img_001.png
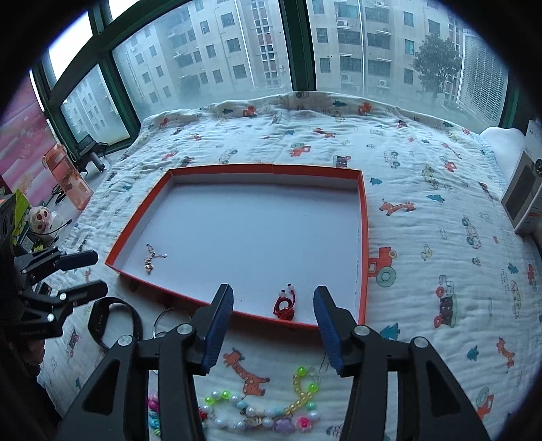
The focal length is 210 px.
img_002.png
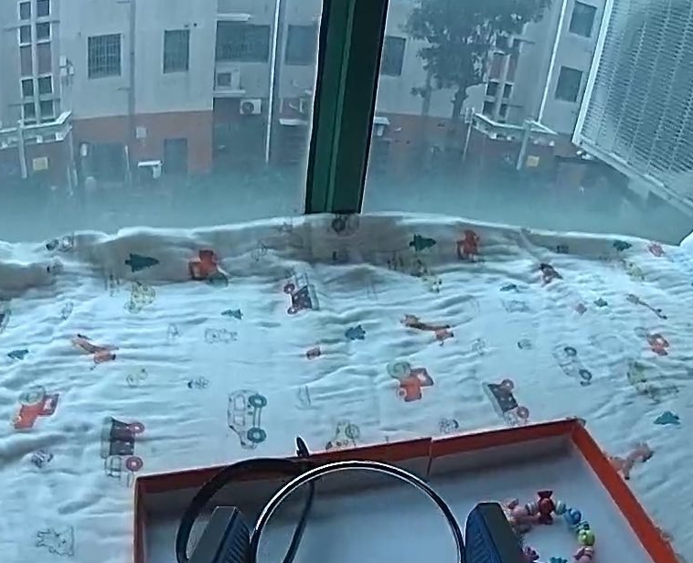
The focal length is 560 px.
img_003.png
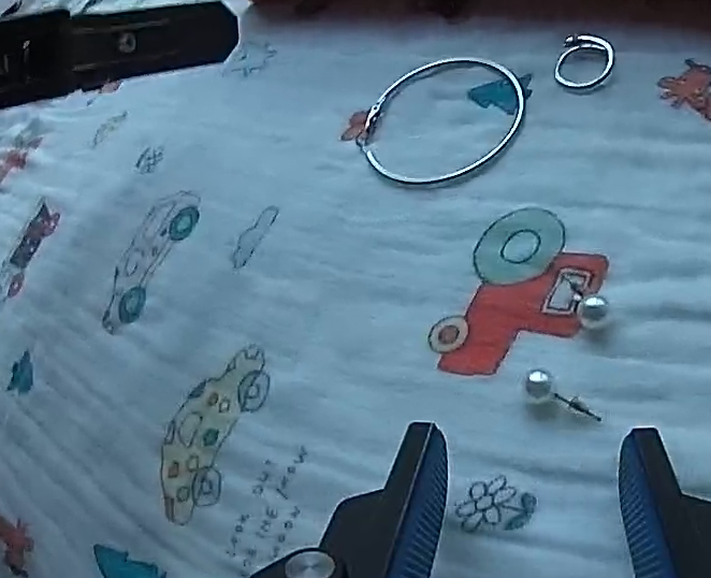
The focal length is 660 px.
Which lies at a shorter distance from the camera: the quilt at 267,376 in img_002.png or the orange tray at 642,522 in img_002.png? The orange tray is closest.
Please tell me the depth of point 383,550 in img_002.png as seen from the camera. Looks like 11.6 inches.
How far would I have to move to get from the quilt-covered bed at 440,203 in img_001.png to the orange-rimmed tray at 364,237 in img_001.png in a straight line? Best guess: 6.2 inches.
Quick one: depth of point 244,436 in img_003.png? I'd estimate 6.6 inches.
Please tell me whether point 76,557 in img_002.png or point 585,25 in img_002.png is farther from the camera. Probably point 585,25 in img_002.png.
